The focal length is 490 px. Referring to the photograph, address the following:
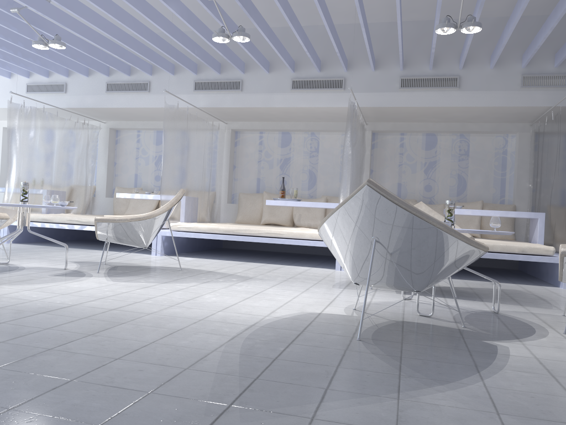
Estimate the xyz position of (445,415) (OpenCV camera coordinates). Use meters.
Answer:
(0.48, 0.60, 1.44)

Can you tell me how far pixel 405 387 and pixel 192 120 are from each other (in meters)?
5.51

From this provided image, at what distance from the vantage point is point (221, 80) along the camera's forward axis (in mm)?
6731

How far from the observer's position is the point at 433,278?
243 centimetres

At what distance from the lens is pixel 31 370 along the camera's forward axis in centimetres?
163

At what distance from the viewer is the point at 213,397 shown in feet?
4.87

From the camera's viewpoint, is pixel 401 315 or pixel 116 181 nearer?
pixel 401 315

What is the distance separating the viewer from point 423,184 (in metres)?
7.21

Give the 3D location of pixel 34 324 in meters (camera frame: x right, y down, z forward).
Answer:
(-1.14, 0.51, 2.24)

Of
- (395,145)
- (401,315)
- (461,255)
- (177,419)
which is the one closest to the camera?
(177,419)

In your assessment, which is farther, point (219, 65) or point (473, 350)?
point (219, 65)

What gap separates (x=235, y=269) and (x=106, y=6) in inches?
113

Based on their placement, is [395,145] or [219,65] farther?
[395,145]

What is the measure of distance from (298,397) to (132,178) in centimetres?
747

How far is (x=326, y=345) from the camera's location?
216cm

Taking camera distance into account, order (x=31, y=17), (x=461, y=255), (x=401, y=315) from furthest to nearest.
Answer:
(x=31, y=17) > (x=401, y=315) > (x=461, y=255)

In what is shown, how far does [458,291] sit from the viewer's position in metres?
4.12

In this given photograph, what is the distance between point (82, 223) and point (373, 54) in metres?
4.14

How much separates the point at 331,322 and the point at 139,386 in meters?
1.30

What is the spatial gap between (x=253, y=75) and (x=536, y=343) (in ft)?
17.0

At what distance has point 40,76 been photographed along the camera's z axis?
7506mm

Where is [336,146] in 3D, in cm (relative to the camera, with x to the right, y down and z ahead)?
(82, -101, 755)

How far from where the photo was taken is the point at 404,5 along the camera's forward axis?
5.71m
